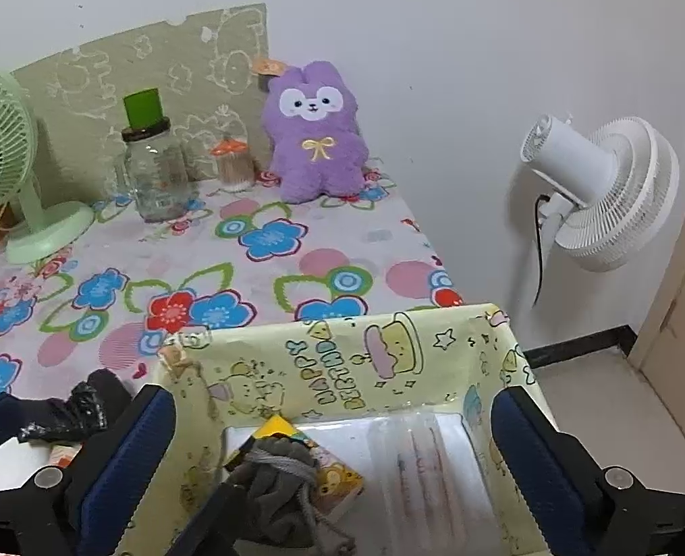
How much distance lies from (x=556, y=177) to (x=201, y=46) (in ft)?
1.965

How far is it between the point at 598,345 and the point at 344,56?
1187 mm

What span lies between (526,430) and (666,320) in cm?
128.5

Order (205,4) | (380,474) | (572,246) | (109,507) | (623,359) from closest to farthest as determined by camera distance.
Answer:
(109,507)
(380,474)
(205,4)
(572,246)
(623,359)

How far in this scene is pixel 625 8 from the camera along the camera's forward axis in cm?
56.2

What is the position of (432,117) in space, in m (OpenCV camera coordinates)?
(0.158, -0.280, 0.677)

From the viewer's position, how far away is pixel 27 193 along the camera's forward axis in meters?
0.506

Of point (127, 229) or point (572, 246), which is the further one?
point (572, 246)

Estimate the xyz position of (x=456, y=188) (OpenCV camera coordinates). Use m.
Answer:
(0.219, -0.171, 0.767)

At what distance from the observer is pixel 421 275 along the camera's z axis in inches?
16.61

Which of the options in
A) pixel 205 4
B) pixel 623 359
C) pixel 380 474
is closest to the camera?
pixel 380 474

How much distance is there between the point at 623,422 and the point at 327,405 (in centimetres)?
117.8

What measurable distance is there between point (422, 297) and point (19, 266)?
0.585 meters

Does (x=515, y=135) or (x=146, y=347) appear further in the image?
(x=515, y=135)

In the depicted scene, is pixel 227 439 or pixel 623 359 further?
pixel 623 359

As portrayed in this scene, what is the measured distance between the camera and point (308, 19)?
1.817 ft

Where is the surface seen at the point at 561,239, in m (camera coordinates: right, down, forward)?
(0.385, -0.067, 0.657)

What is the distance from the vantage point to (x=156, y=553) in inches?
6.10

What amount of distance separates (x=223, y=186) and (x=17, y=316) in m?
0.364

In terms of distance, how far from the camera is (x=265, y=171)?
0.678 m

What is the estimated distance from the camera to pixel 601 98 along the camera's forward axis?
2.240 ft

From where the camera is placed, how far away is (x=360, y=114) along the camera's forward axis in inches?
25.90

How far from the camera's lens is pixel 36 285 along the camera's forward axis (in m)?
0.453
